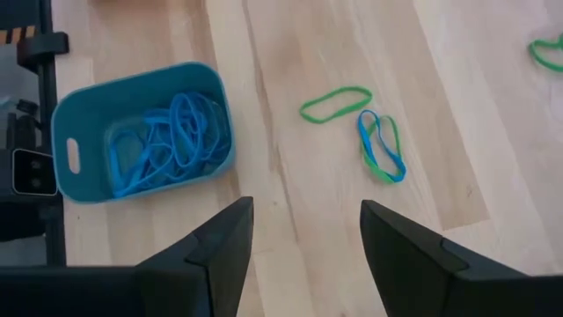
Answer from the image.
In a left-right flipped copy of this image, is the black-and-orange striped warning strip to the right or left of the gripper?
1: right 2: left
1
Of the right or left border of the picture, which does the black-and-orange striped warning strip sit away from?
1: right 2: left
1
